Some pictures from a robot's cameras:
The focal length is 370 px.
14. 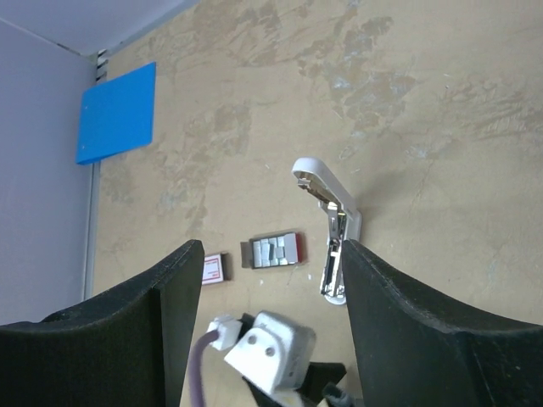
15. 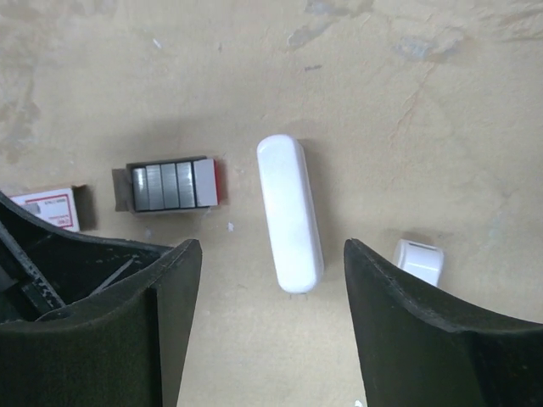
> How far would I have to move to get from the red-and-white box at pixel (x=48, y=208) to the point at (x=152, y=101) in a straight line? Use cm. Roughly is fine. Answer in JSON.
{"estimate_cm": 12}
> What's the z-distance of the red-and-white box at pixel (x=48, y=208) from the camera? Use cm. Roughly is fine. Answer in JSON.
{"estimate_cm": 30}
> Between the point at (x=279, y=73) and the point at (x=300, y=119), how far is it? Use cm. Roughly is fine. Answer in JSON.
{"estimate_cm": 4}
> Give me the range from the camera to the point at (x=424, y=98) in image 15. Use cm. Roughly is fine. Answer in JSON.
{"estimate_cm": 25}
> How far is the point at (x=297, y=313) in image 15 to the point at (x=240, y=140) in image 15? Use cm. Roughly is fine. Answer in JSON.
{"estimate_cm": 14}
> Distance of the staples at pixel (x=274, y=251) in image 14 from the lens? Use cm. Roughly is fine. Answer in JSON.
{"estimate_cm": 45}
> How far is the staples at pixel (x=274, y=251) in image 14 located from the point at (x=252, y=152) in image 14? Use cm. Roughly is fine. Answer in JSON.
{"estimate_cm": 14}
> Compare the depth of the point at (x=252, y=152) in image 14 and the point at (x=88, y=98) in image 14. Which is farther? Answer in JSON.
{"estimate": "point at (x=88, y=98) in image 14"}
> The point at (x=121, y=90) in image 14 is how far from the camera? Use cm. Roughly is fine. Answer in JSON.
{"estimate_cm": 73}
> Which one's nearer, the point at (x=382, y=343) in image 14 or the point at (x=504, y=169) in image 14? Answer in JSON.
{"estimate": "point at (x=382, y=343) in image 14"}
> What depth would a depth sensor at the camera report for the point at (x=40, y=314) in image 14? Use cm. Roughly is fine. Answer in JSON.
{"estimate_cm": 71}
